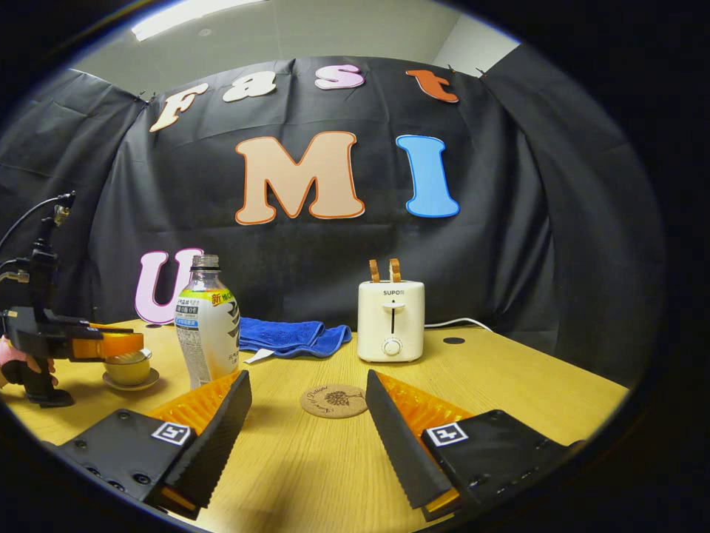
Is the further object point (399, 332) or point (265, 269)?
point (265, 269)

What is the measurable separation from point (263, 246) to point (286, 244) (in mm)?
71

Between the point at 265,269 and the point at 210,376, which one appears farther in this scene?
the point at 265,269

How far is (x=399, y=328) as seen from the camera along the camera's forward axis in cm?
40.1

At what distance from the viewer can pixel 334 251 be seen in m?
0.657

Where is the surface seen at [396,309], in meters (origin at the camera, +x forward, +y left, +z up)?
(0.401, -0.074, -0.084)

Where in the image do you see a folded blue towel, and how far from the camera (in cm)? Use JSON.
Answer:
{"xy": [291, 335], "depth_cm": 52.9}

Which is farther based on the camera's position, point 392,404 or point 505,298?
point 505,298

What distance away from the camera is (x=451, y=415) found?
84mm

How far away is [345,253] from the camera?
0.659 metres

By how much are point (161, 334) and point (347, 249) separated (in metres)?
0.595

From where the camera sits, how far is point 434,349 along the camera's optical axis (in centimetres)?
48.3

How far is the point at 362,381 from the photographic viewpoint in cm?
33.8

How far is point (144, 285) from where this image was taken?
59.7cm

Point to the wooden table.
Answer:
(505, 399)

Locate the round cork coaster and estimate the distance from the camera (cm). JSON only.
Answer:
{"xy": [333, 400], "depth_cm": 26.7}

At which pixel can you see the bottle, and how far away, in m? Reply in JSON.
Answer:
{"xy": [207, 325], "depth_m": 0.166}

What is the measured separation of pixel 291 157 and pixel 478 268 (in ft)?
2.187

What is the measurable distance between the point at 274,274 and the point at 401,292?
16.05 inches

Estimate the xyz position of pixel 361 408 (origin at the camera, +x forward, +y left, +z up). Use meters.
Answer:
(0.246, -0.016, -0.198)

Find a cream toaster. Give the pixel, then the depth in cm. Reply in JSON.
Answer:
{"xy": [390, 320], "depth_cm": 40.3}

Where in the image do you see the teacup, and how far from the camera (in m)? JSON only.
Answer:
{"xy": [129, 368], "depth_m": 0.164}

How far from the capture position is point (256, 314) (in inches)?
26.25
